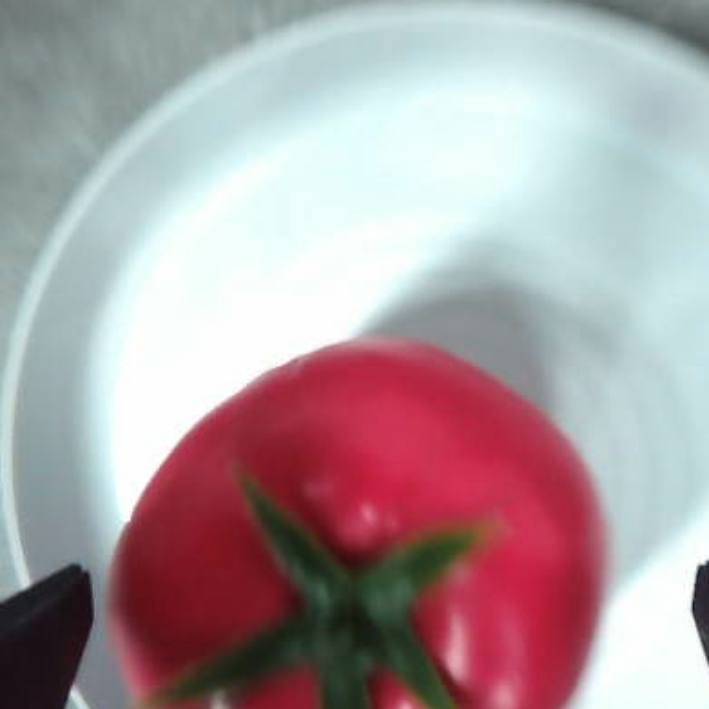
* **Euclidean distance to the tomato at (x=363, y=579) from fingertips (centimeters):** 1.3
